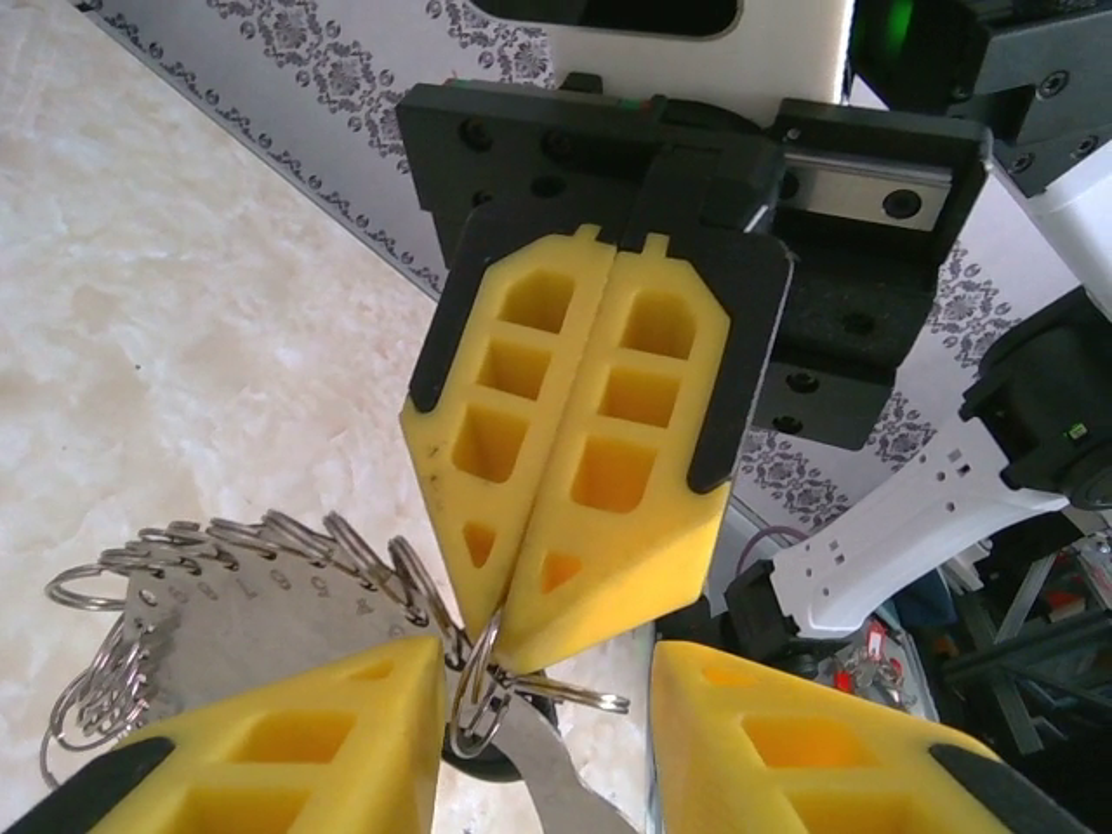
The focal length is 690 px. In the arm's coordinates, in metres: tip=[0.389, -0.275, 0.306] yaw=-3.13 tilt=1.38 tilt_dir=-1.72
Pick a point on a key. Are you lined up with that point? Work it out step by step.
Key: pixel (553, 791)
Spot straight below the gripper: (528, 685)
Gap right in the image ≈ 0.021 m
Gap up in the image ≈ -0.003 m
Image right, in the arm's axes = (cos(yaw), sin(yaw)) = (cos(-3.13), sin(-3.13)) = (-1.000, -0.012)
Image up, in the arm's axes = (-sin(yaw), cos(yaw)) = (0.012, -1.000)
Move = gap right · image right + gap up · image up = 0.021 · (-1.000, -0.012) + (-0.003) · (0.012, -1.000) = (-0.021, 0.003) m
Target = tip + move = (0.389, -0.275) + (-0.021, 0.003) = (0.368, -0.272) m
Length of the move = √((-0.021)² + 0.003²) = 0.021 m
Lined up (within 0.02 m)? 0.021 ≥ 0.02, so no
